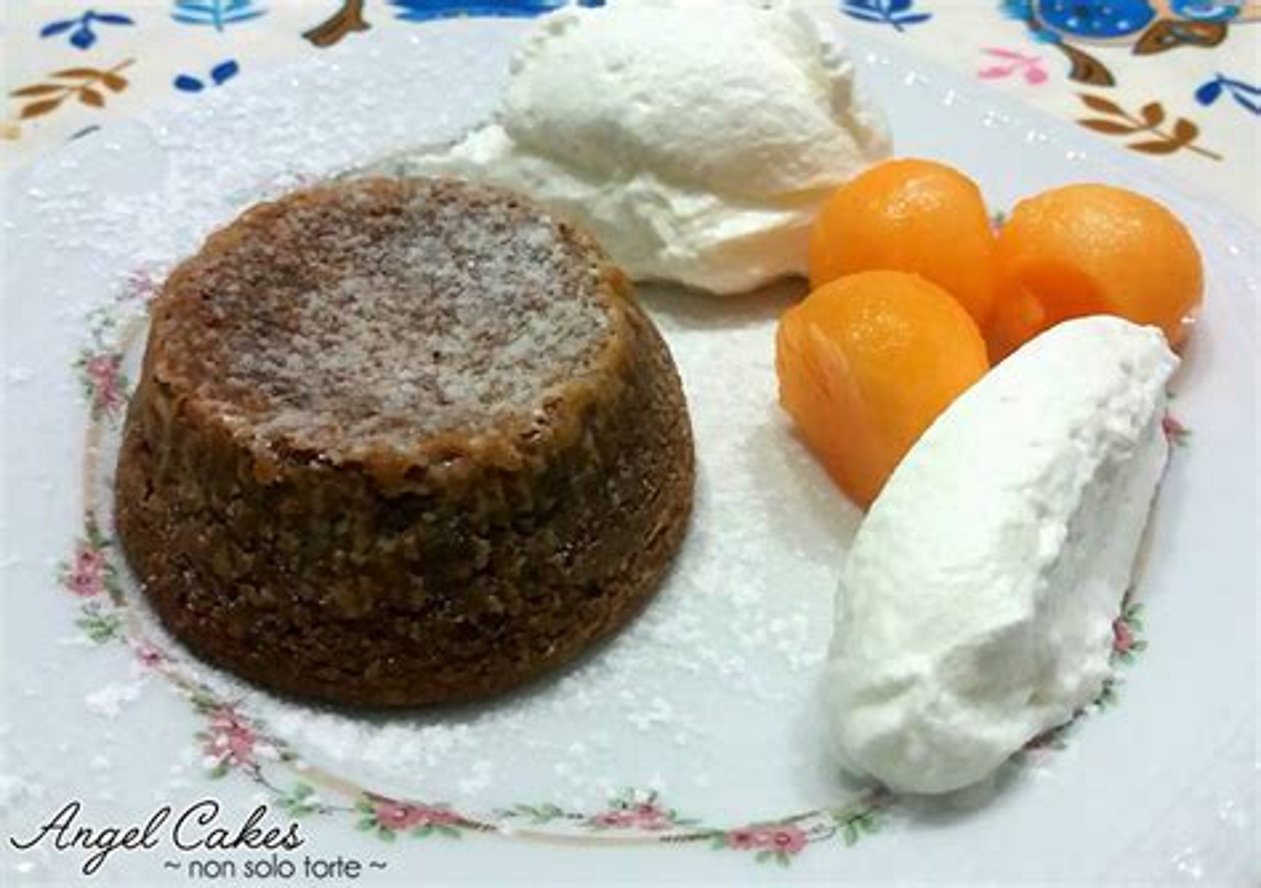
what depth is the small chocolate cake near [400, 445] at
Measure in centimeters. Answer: That's 28.8 cm.
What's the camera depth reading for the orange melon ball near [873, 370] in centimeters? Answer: The depth is 31.8 cm.
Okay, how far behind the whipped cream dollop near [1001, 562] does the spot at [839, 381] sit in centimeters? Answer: My estimate is 4.4 cm.
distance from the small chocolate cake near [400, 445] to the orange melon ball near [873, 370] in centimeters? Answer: Somewhere around 6.7 cm.
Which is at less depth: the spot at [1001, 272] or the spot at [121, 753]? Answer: It looks like the spot at [121, 753] is nearer.
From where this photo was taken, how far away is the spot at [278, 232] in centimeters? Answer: Roughly 32.1 cm.
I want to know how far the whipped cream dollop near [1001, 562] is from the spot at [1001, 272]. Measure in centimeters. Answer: About 7.2 cm, straight-line.
